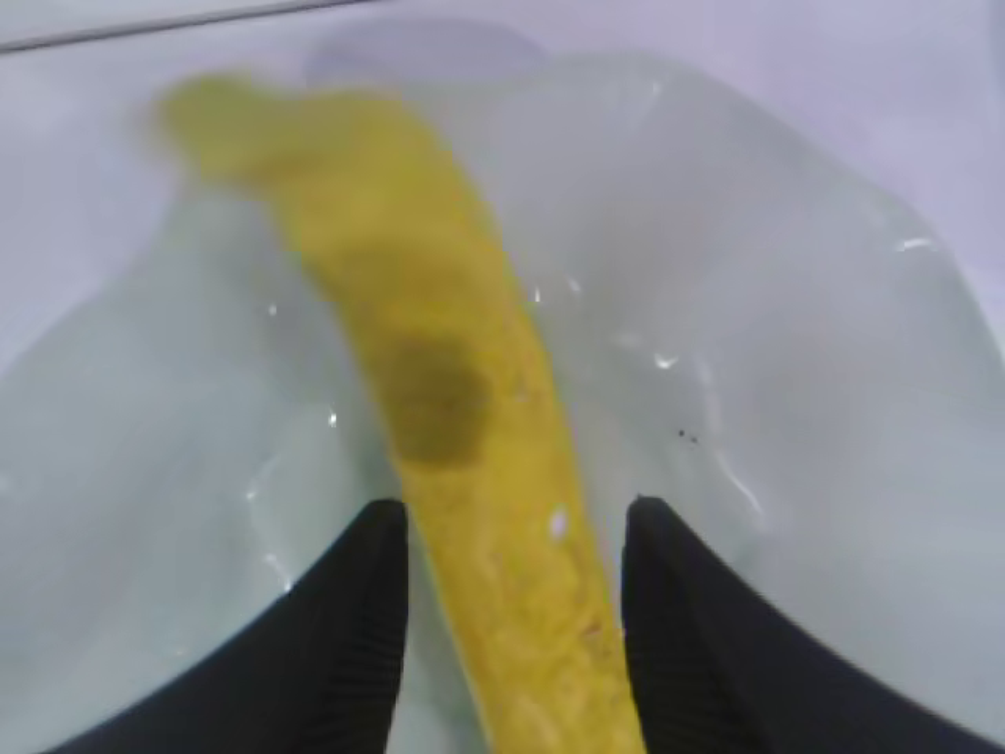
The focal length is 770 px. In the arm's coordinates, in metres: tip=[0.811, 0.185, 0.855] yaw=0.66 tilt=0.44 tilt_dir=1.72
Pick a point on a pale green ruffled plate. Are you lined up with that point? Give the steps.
Pale green ruffled plate: at (754, 314)
Going straight down, the gripper lands at: (472, 507)
Gap right in the picture ≈ 0.083 m
Gap up in the picture ≈ 0.043 m
Picture right, in the arm's axes = (cos(yaw), sin(yaw)) = (cos(0.66), sin(0.66)) = (0.790, 0.613)
Picture up, in the arm's axes = (-sin(yaw), cos(yaw)) = (-0.613, 0.790)
Move = gap right × picture right + gap up × picture up = 0.083 × (0.790, 0.613) + 0.043 × (-0.613, 0.790) = (0.039, 0.085) m
Target = tip + move = (0.811, 0.185) + (0.039, 0.085) = (0.850, 0.270) m
Distance to move = √(0.039² + 0.085²) = 0.094 m
Lined up (within 0.02 m)? 0.094 ≥ 0.02, so no
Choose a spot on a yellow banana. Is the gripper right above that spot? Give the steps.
Yellow banana: at (471, 440)
Going straight down, the gripper lands at: (472, 507)
Gap right in the picture ≈ 0.000 m
Gap up in the picture ≈ 0.014 m
Picture right, in the arm's axes = (cos(yaw), sin(yaw)) = (cos(0.66), sin(0.66)) = (0.790, 0.613)
Picture up, in the arm's axes = (-sin(yaw), cos(yaw)) = (-0.613, 0.790)
Move = gap right × picture right + gap up × picture up = 0.000 × (0.790, 0.613) + 0.014 × (-0.613, 0.790) = (-0.009, 0.011) m
Target = tip + move = (0.811, 0.185) + (-0.009, 0.011) = (0.802, 0.196) m
Distance to move = √((-0.009)² + 0.011²) = 0.014 m
Lined up (within 0.02 m)? 0.014 < 0.02, so yes
